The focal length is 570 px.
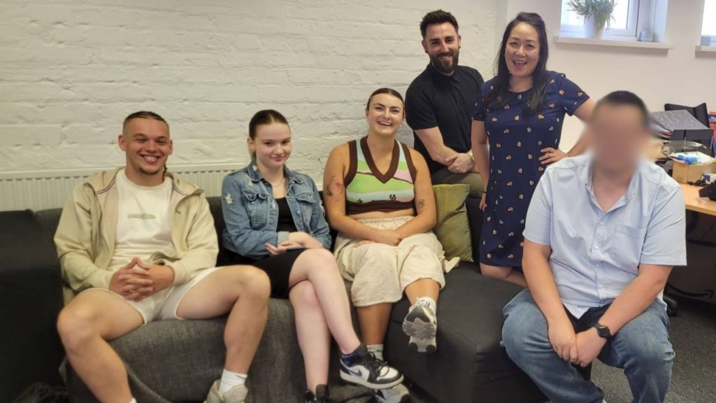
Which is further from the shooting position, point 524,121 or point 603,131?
point 524,121

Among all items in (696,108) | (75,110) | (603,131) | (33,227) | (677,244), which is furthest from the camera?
(696,108)

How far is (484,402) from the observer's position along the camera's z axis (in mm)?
1782

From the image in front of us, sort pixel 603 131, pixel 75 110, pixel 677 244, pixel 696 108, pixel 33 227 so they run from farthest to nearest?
pixel 696 108 > pixel 75 110 > pixel 33 227 > pixel 677 244 > pixel 603 131

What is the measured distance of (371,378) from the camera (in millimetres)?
1869

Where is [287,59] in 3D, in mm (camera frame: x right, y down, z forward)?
(-345, -692, 2791)

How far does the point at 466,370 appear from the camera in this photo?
5.77 feet

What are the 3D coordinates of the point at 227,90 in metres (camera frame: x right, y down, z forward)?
(-0.61, -0.52, 2.68)

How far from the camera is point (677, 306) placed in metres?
2.82

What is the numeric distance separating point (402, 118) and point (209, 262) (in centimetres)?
101

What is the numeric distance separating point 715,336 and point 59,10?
3131 millimetres

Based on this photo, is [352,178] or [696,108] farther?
[696,108]

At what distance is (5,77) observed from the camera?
230 centimetres

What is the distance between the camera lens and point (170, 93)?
258 cm

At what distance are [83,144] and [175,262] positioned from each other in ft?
2.93

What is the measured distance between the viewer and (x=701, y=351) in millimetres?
2416

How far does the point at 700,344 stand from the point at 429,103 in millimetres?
1583

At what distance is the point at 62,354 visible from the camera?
6.04 feet

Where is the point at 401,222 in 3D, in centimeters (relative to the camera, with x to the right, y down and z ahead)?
(18, 9, 242)

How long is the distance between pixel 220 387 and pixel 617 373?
1505 millimetres

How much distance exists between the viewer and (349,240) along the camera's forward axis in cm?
237

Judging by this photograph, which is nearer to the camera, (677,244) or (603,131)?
(603,131)

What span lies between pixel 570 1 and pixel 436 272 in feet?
7.70
